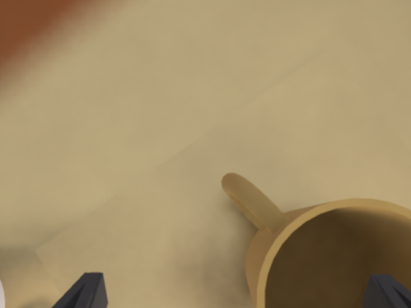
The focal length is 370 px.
how far r the fingers from the mug at column 335, row 287
15.6cm.
